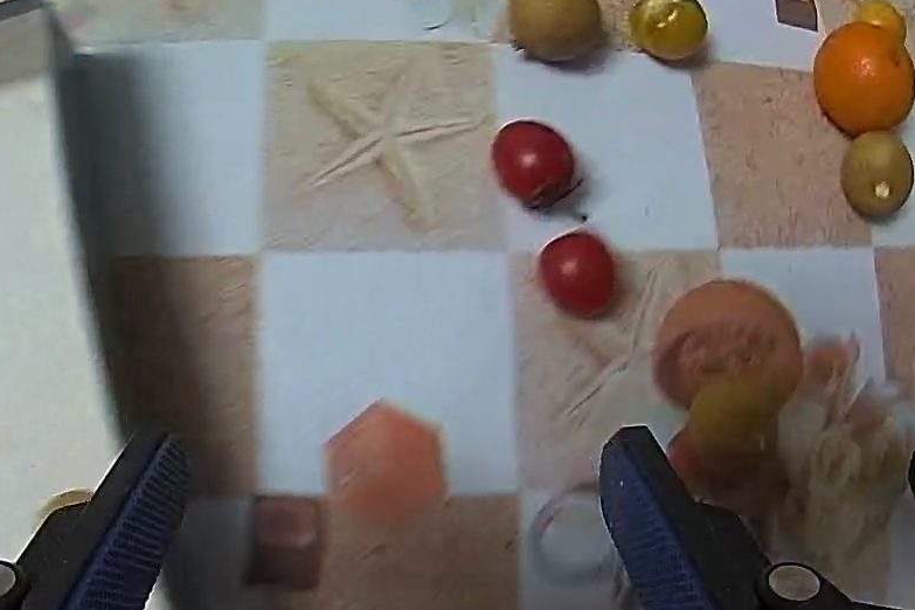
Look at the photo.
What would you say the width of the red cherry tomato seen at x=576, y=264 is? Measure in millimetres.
19
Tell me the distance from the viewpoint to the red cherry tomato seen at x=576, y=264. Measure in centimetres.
17.7
